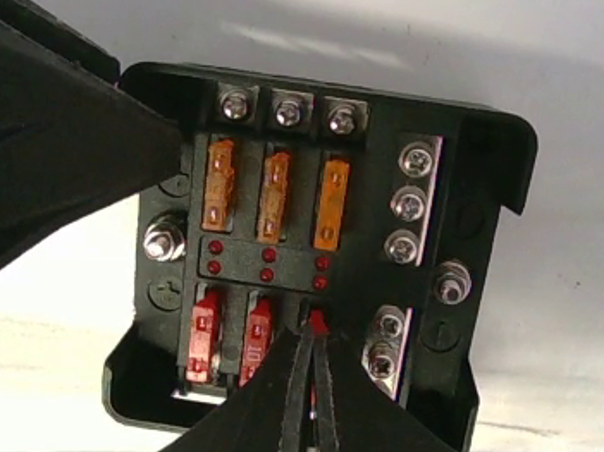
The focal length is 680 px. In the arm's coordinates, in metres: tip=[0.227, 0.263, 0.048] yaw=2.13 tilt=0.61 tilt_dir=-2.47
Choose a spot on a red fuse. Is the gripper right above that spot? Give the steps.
Red fuse: pixel (207, 310)
Spot straight below the gripper: (314, 294)
Offset right in the picture ≈ -0.020 m
Offset up in the picture ≈ 0.007 m (measured in the arm's xy plane; from this camera angle, the point appears below the landing spot)
Picture right, in the arm's axes = (cos(yaw), sin(yaw)) = (cos(2.13), sin(2.13)) = (-0.531, 0.848)
Picture up, in the arm's axes = (-sin(yaw), cos(yaw)) = (-0.848, -0.531)
Move = offset right · picture right + offset up · picture up = -0.020 · (-0.531, 0.848) + 0.007 · (-0.848, -0.531) = (0.005, -0.021) m
Goal = tip + move = (0.227, 0.263) + (0.005, -0.021) = (0.232, 0.242) m
Length of the move = √(0.005² + (-0.021)²) = 0.022 m
Lined up (within 0.02 m)? 0.022 ≥ 0.02, so no
